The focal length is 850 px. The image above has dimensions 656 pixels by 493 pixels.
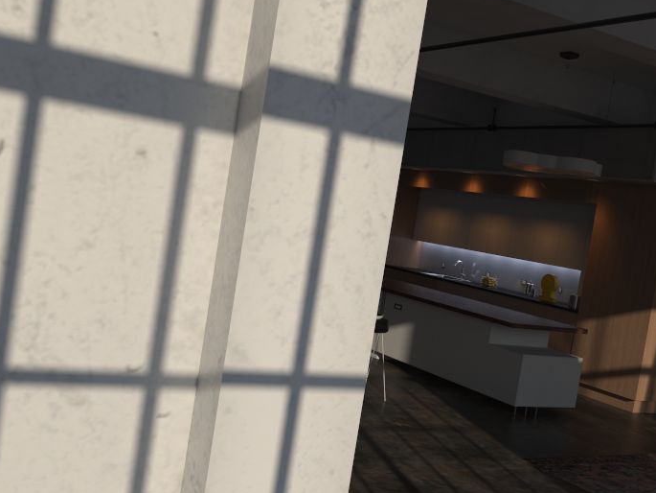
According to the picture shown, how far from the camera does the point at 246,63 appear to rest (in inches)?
79.8

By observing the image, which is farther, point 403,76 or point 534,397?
point 534,397

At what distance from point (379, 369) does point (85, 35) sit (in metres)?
8.83

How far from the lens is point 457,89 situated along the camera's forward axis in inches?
516

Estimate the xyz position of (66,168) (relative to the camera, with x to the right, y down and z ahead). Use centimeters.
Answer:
(-57, -17, 185)

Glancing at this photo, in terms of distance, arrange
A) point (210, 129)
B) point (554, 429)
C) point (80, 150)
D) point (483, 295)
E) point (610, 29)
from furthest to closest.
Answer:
point (483, 295) > point (554, 429) > point (610, 29) > point (210, 129) > point (80, 150)

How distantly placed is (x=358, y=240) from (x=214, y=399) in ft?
1.71

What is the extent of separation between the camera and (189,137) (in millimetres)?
1984

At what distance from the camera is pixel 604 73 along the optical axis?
10.4m

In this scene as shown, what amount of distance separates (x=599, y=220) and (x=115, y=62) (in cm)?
982

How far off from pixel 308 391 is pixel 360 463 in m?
4.43

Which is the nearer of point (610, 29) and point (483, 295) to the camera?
point (610, 29)

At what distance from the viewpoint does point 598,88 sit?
10.6 m

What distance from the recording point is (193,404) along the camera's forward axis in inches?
81.5

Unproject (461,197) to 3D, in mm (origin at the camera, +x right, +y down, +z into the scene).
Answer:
(2194, -814, 14073)

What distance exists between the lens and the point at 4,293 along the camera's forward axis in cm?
181

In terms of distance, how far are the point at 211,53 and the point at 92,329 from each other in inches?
27.4

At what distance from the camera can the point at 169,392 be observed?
2.03m

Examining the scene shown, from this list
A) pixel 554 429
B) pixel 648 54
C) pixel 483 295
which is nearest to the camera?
pixel 648 54

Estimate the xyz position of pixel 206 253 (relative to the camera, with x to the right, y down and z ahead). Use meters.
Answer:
(-0.29, 0.02, 2.04)

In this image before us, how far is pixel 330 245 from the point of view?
206 centimetres

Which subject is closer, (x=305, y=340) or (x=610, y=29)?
(x=305, y=340)

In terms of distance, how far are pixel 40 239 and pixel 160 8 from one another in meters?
0.58
